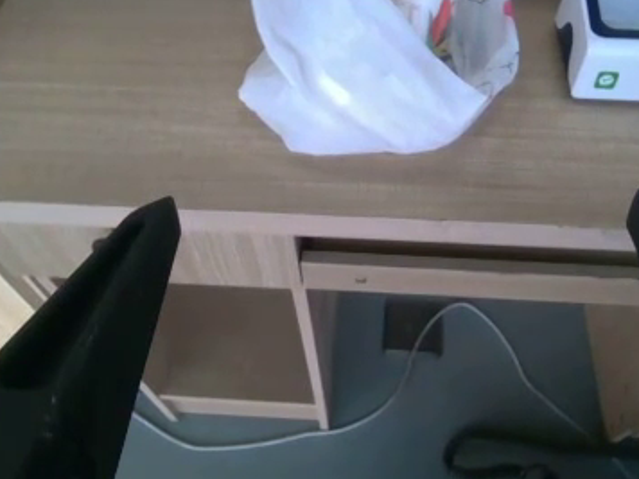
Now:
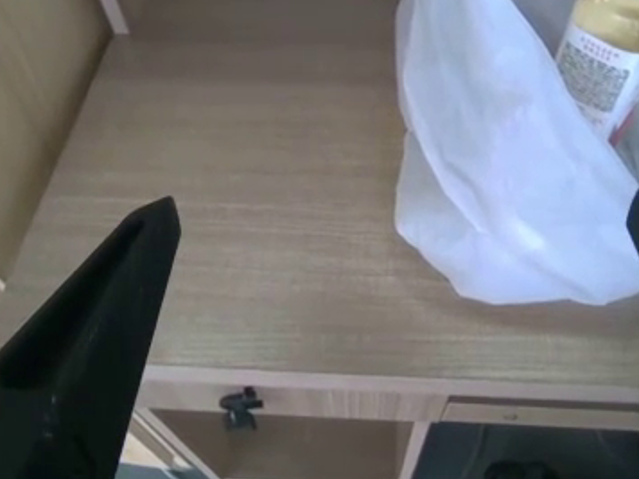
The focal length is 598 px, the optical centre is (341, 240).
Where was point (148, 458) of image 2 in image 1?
hidden
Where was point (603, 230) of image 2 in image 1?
[395, 84]
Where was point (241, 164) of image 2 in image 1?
[126, 57]
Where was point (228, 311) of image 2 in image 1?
[97, 164]
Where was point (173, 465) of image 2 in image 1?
hidden
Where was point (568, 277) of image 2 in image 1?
[369, 125]
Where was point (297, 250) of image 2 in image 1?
[162, 120]
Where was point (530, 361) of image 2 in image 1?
[343, 200]
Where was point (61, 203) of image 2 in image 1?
out of view
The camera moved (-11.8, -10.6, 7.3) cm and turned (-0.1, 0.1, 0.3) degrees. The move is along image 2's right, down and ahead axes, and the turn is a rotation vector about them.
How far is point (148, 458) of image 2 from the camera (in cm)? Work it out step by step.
Same point in image 1: hidden, so can't triangulate
Estimated depth ≈ 91.4 cm
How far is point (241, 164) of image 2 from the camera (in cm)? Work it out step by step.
Same point in image 1: (126, 57)
Lens distortion: small
With the camera's turn undone = (126, 57) rotated by (0.1, -0.1, -0.3) degrees = (124, 57)
Parallax in x = 124 - 241 = -117 px
Pixels from centre = 124 - 341 = -217 px
Depth = (focal length · move right - pixels from centre · move ahead) / parallax = (598 · (-11.8) - (-217) · 7.3) / (-117) = (-7056.4 - (-1584.1)) / (-117) = -5472.3 / (-117) = 46.8 cm
